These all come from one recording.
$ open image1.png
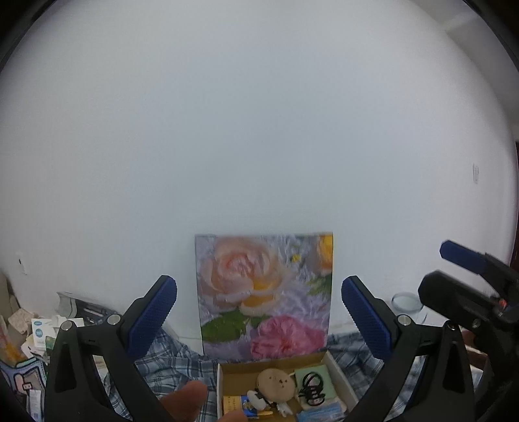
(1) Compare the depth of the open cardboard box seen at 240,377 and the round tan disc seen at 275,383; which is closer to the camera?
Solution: the round tan disc
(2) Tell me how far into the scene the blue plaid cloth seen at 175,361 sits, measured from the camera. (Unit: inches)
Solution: around 12.2 inches
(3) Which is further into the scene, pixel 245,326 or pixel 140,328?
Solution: pixel 245,326
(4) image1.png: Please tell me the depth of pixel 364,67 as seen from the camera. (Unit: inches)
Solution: around 16.1 inches
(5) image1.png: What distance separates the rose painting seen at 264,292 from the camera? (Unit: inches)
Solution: around 15.9 inches
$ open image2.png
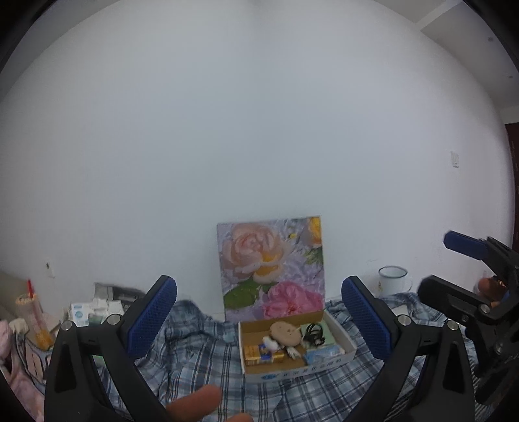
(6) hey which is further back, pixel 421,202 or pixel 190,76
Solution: pixel 421,202
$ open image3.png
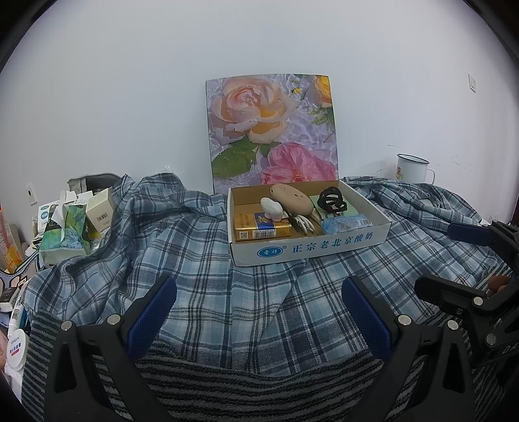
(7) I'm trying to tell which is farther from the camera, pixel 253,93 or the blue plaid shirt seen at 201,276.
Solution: pixel 253,93
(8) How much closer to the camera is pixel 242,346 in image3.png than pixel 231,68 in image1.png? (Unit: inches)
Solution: 9.2 inches
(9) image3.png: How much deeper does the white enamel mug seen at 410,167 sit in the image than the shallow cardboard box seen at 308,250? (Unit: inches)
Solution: around 6.4 inches
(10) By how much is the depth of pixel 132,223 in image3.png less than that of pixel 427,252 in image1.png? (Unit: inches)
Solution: 8.6 inches
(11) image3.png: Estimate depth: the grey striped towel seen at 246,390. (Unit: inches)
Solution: around 4.0 inches
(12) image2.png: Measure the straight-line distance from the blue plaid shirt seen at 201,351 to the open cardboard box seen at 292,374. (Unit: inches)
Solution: around 8.0 inches
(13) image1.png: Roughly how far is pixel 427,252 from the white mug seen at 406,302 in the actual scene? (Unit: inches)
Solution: around 8.6 inches
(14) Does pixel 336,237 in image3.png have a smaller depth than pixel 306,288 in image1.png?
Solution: yes
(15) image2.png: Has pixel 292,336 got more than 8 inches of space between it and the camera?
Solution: yes
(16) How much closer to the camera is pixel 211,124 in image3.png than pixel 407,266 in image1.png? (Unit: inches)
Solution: 3.6 inches
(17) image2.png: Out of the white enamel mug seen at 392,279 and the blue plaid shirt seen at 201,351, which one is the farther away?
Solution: the white enamel mug
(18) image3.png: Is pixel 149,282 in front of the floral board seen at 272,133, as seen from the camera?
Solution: yes
